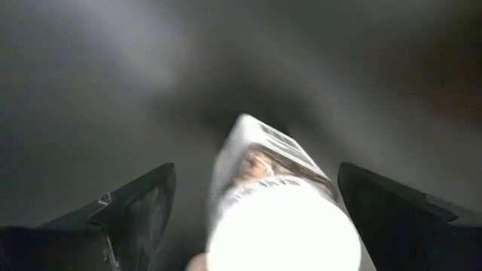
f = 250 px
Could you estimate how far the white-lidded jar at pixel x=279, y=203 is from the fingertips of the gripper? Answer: Around 4 centimetres, I'd say.
